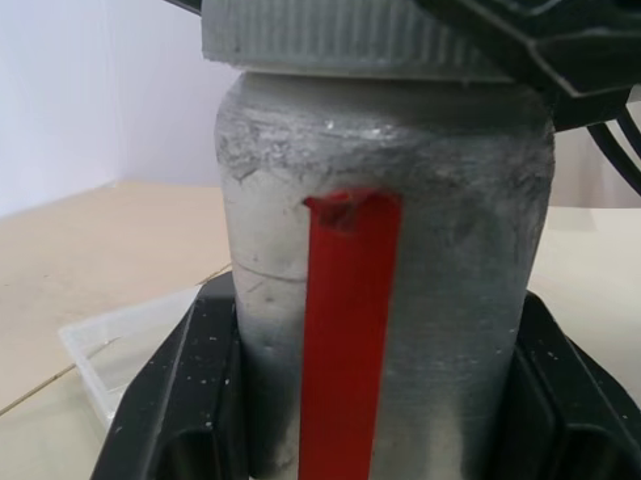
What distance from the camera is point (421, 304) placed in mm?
58

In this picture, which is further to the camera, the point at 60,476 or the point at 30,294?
the point at 30,294

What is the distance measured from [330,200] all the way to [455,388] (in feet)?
0.094

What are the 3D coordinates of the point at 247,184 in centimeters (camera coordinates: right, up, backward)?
(-0.9, 0.7, -6.1)

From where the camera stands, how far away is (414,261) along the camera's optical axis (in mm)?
57

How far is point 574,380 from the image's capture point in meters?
0.064

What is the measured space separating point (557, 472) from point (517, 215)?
1.23 inches

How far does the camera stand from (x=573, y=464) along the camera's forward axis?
0.198ft

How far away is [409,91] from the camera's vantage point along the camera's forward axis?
0.056 metres

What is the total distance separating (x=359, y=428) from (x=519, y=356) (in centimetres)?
2.4

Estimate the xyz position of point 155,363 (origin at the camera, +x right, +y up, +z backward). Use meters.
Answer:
(-0.022, -0.016, -0.067)

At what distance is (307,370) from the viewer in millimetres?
62

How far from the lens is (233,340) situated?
71 millimetres

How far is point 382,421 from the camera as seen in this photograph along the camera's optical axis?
0.209ft

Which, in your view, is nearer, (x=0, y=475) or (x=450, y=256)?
(x=450, y=256)

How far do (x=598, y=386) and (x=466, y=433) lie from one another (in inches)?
0.68

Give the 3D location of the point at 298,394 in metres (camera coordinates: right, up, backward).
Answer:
(-0.003, -0.020, -0.066)

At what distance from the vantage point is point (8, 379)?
29.1cm

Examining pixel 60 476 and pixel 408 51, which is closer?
pixel 408 51

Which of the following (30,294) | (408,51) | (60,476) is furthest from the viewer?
(30,294)

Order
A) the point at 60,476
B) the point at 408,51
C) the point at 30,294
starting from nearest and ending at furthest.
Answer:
the point at 408,51 → the point at 60,476 → the point at 30,294

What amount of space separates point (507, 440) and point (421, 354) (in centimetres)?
2.2
